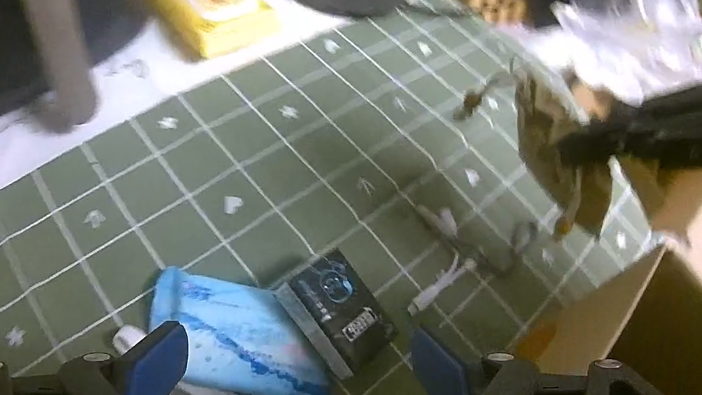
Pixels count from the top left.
- If you measured straight from the blue tissue pack @ column 233, row 341 to the desk @ column 305, row 147 with a ruler, what would you get? Answer in mm.
- About 181 mm.
- What's the actual width across the small black box @ column 338, row 314? Answer in mm.
- About 72 mm.
- which one is more distant the blue tissue pack @ column 233, row 341 or the green checked tablecloth @ column 238, row 147
- The green checked tablecloth.
